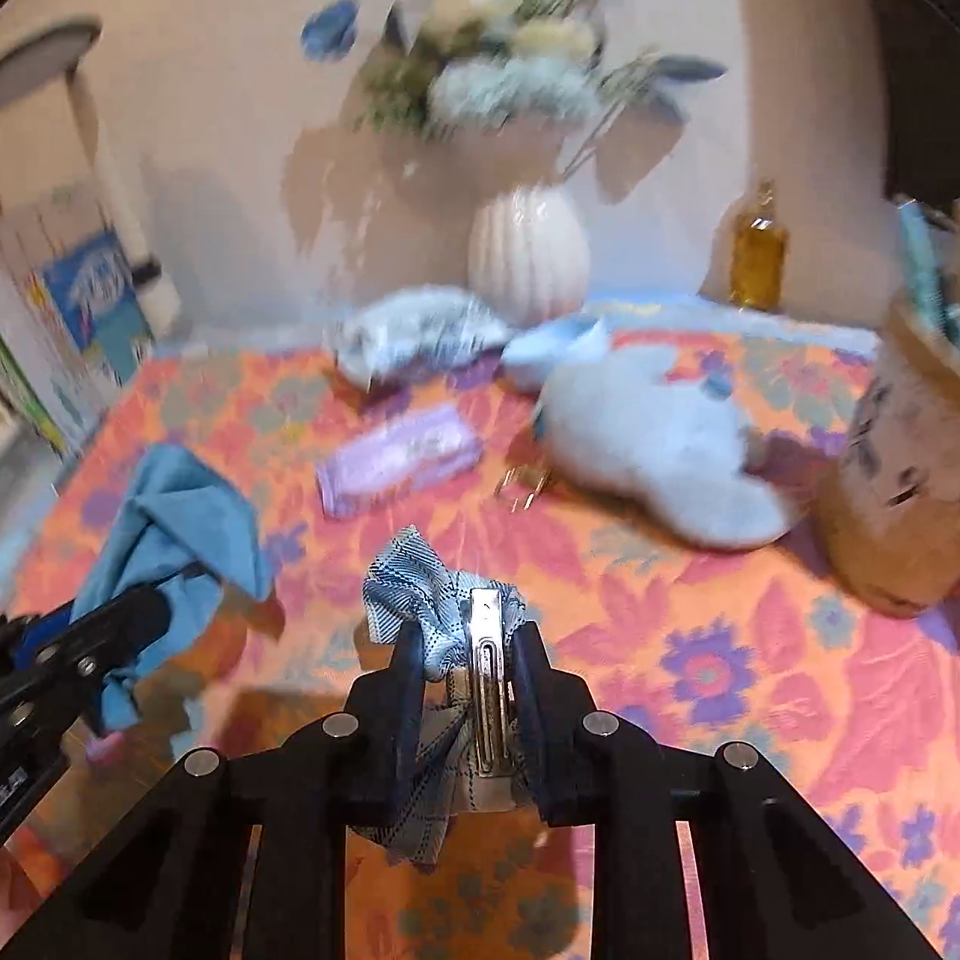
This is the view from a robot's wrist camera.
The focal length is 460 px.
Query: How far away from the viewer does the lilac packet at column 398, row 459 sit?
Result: 22.3 centimeters
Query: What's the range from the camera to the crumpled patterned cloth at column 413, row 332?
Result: 27.5 centimeters
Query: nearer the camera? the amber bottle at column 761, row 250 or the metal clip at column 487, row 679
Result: the metal clip
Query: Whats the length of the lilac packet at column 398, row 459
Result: 8.5 centimeters
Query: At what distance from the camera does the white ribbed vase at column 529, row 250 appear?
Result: 26.6 centimeters
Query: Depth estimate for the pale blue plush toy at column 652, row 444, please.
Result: 17.9 centimeters
